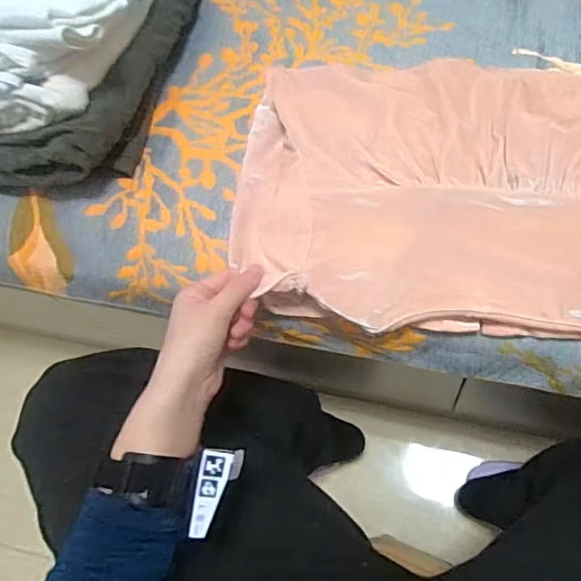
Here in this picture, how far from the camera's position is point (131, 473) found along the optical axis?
1.356 feet

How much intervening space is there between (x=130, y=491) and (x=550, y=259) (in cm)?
38.9

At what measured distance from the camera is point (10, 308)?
48.82 inches

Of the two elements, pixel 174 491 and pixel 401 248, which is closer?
pixel 174 491

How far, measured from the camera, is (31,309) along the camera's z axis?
49.36 inches

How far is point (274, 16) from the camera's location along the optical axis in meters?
0.641

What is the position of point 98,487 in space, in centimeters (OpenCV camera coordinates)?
(-13.4, 14.2, 41.2)

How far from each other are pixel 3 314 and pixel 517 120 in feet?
3.803

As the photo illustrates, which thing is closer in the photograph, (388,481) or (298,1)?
(298,1)

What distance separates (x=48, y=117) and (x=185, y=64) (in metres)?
0.167

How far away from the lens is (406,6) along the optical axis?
0.605 metres

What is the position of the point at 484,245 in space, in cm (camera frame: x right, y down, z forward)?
(18.1, -4.2, 45.1)

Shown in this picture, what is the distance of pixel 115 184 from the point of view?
58.5 cm

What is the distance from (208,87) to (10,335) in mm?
883

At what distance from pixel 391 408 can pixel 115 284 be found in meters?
0.515

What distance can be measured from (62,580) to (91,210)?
342mm

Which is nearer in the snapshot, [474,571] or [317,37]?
[474,571]

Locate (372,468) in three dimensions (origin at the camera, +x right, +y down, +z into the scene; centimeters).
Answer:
(14.6, 30.3, 88.3)

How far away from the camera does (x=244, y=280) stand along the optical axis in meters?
0.476

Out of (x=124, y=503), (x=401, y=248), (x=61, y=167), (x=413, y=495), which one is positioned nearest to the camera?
(x=124, y=503)

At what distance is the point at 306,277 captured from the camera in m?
0.470

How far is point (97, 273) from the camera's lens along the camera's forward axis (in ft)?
1.910

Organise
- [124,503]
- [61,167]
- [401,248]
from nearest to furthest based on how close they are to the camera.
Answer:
[124,503], [401,248], [61,167]
